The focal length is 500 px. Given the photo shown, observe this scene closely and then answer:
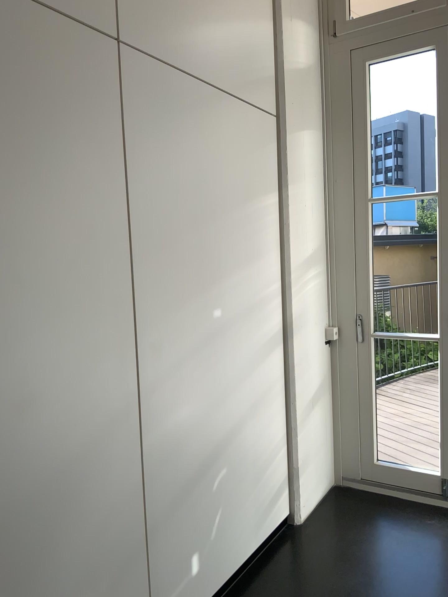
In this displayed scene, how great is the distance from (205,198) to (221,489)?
1.23 metres

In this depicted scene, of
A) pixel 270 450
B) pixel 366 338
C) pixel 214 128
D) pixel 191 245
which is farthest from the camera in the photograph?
pixel 366 338

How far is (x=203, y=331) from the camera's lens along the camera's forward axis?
2.00 m

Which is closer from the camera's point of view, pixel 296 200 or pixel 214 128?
pixel 214 128

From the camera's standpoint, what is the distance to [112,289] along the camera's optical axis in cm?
156

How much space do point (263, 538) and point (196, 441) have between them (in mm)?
826

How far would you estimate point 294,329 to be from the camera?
2.66 meters

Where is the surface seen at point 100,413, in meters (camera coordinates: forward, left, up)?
(1.52, 0.38, -0.35)

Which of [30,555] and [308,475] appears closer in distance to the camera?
[30,555]

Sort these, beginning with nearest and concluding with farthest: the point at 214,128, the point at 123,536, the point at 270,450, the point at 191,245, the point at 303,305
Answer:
the point at 123,536 < the point at 191,245 < the point at 214,128 < the point at 270,450 < the point at 303,305

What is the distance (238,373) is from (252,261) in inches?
20.7

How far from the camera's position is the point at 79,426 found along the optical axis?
4.76 ft

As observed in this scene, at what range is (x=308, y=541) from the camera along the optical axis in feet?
8.18

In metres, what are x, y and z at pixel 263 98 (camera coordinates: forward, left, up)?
(2.42, -0.19, 0.97)

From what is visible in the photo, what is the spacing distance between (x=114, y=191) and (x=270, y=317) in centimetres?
120

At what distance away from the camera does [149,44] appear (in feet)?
5.59

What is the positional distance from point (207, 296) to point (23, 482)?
99 cm

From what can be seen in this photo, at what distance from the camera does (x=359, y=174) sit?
2.89 meters

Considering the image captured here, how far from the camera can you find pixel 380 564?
2283 mm

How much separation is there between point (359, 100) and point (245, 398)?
1834 mm

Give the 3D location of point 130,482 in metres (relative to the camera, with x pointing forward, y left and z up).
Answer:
(1.64, 0.31, -0.61)

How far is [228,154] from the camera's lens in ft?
7.05

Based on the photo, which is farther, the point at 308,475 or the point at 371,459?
the point at 371,459
